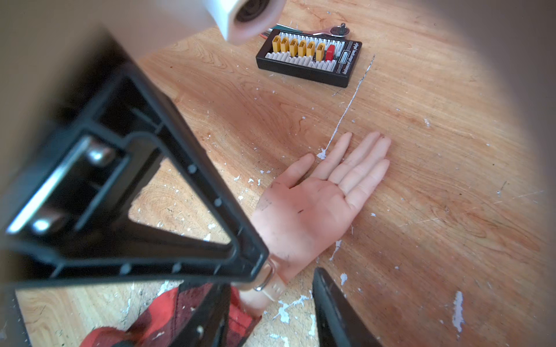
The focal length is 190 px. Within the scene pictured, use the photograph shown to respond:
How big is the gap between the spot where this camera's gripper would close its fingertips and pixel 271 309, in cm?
11.1

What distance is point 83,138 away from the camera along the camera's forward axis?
5.8cm

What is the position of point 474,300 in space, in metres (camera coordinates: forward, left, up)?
(0.162, -0.169, -0.102)

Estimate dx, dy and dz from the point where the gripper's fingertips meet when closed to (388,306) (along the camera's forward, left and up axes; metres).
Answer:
(0.074, -0.101, -0.060)

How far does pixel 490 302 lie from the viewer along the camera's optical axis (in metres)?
0.160

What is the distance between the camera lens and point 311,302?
0.178 metres

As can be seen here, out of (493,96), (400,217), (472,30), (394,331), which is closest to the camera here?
(394,331)

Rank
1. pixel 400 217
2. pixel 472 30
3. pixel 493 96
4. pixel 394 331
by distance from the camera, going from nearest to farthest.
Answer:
1. pixel 394 331
2. pixel 400 217
3. pixel 493 96
4. pixel 472 30

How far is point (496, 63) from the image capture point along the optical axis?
25.1 centimetres

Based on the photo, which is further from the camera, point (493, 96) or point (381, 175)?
point (493, 96)

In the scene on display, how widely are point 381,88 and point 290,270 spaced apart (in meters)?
0.245

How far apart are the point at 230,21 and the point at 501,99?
32.8 centimetres

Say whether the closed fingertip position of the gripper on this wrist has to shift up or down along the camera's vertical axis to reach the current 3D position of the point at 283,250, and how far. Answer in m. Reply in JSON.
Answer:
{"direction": "down", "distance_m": 0.020}

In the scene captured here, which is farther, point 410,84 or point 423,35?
point 423,35

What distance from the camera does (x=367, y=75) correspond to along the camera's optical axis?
0.275 m

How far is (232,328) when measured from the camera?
0.160 m

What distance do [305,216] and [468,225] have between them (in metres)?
0.154

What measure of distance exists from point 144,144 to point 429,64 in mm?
351

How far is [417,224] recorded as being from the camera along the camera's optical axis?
0.191 meters

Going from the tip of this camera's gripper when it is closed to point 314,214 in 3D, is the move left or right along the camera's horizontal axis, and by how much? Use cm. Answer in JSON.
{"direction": "right", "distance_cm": 4.2}

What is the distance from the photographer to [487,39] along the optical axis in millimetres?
268

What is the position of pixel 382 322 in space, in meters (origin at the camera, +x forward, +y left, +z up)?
(0.165, -0.094, -0.121)

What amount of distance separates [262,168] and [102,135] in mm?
186

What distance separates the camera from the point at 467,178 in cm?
20.1

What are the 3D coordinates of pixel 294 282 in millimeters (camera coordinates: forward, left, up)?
(187, -22, -102)

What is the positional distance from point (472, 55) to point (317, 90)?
8.27 inches

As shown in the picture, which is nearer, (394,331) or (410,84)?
(394,331)
